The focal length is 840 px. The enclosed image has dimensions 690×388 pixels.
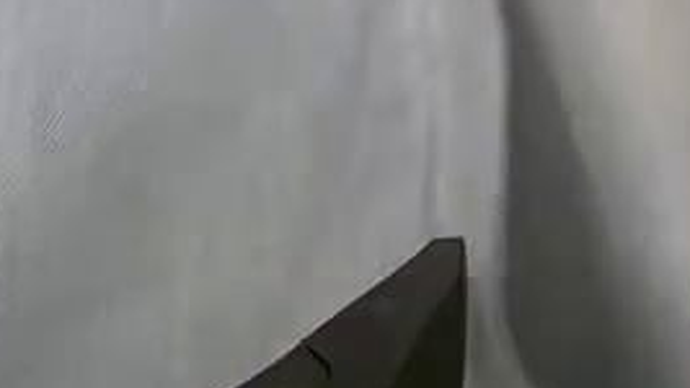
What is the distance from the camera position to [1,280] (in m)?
0.159

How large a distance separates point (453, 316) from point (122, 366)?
84mm

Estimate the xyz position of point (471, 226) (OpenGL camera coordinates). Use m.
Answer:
(0.025, -0.006, -0.161)

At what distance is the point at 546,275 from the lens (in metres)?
0.159

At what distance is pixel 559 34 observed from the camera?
17.3 cm

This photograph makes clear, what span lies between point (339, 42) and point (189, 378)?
72mm

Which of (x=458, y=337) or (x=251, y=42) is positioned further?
(x=251, y=42)

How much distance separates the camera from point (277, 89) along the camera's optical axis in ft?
0.571

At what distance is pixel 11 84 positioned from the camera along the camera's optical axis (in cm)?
16.8

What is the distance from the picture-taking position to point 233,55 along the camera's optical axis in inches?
6.92

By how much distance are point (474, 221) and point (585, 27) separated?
50 mm

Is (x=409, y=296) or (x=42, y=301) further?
(x=42, y=301)

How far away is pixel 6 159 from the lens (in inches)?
6.45

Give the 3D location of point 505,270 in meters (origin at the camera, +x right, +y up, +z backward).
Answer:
(0.031, -0.015, -0.160)

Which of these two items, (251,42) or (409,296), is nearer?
(409,296)

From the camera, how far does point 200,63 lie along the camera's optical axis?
174 mm

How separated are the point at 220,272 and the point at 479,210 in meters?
0.050

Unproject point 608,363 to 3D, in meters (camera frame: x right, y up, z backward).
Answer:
(0.049, -0.032, -0.153)

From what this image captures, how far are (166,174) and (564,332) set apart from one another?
81 millimetres

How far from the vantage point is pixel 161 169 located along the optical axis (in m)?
0.168

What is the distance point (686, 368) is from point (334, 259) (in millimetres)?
69
